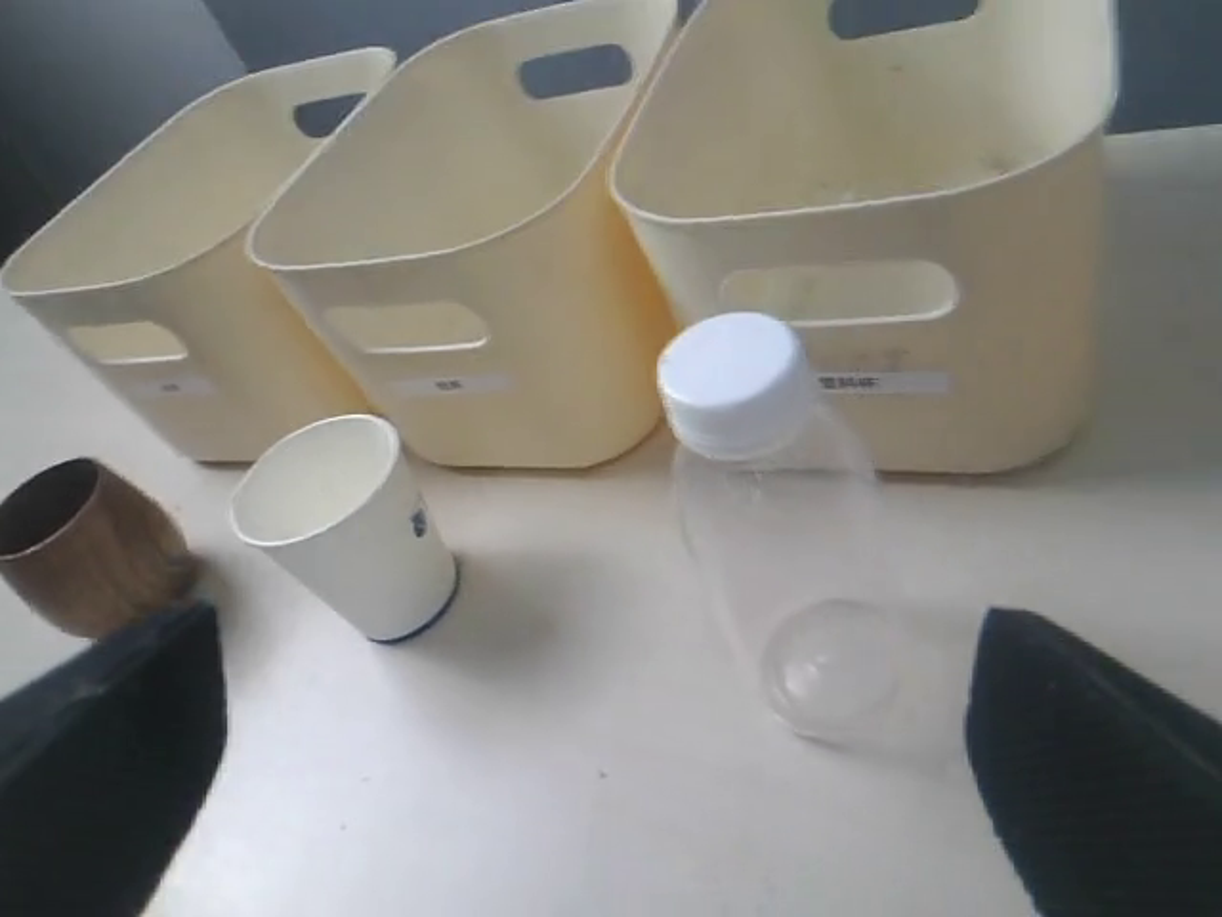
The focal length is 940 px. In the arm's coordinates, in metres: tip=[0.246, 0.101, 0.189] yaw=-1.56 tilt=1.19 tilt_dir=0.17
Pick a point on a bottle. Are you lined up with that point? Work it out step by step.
Bottle: pixel (774, 476)
Going straight down, the gripper lands: below the image
Offset right in the image ≈ 0.015 m
Offset up in the image ≈ 0.107 m
Image right, in the arm's axes = (cos(yaw), sin(yaw)) = (cos(-1.56), sin(-1.56)) = (0.011, -1.000)
Image up, in the arm's axes = (-sin(yaw), cos(yaw)) = (1.000, 0.011)
Move = offset right · image right + offset up · image up = 0.015 · (0.011, -1.000) + 0.107 · (1.000, 0.011) = (0.107, -0.014) m
Goal = tip + move = (0.246, 0.101) + (0.107, -0.014) = (0.353, 0.087) m
Distance to move = √(0.107² + (-0.014)²) = 0.108 m
Lined up (within 0.02 m)? 0.108 ≥ 0.02, so no
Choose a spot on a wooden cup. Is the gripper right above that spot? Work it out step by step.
Wooden cup: pixel (96, 554)
Going straight down, the gripper lands: below the image
Offset right in the image ≈ -0.310 m
Offset up in the image ≈ 0.211 m
Image right, in the arm's axes = (cos(yaw), sin(yaw)) = (cos(-1.56), sin(-1.56)) = (0.011, -1.000)
Image up, in the arm's axes = (-sin(yaw), cos(yaw)) = (1.000, 0.011)
Move = offset right · image right + offset up · image up = -0.310 · (0.011, -1.000) + 0.211 · (1.000, 0.011) = (0.208, 0.312) m
Goal = tip + move = (0.246, 0.101) + (0.208, 0.312) = (0.454, 0.413) m
Distance to move = √(0.208² + 0.312²) = 0.375 m
Lined up (within 0.02 m)? 0.375 ≥ 0.02, so no
